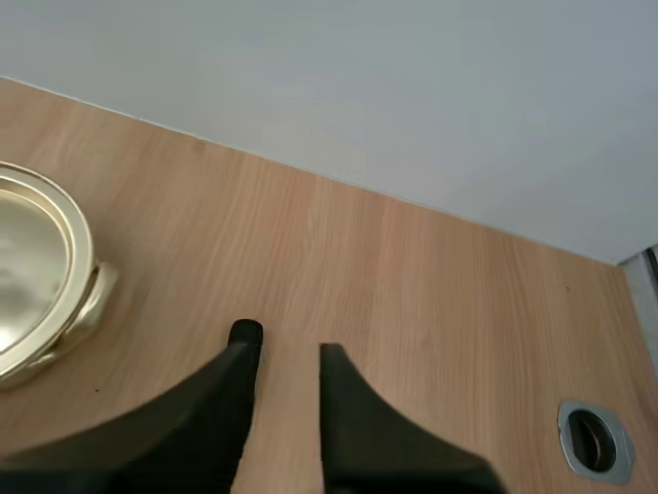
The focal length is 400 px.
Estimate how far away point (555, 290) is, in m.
0.465
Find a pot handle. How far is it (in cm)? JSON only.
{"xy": [87, 318], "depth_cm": 24.2}
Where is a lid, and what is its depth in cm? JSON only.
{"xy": [46, 249], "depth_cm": 26.8}
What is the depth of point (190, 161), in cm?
42.1
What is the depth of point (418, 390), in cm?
36.7
